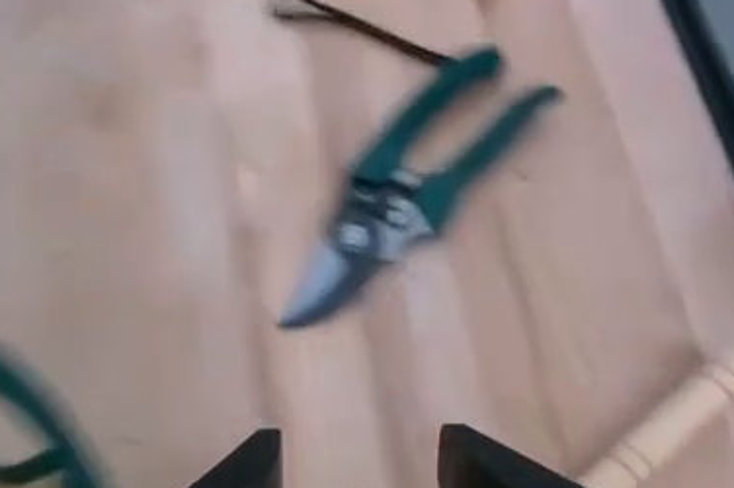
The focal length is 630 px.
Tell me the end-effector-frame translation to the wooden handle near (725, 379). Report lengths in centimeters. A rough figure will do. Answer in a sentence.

Shift 15 centimetres right, 4 centimetres down and 12 centimetres forward.

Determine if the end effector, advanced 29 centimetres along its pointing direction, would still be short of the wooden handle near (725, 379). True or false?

False.

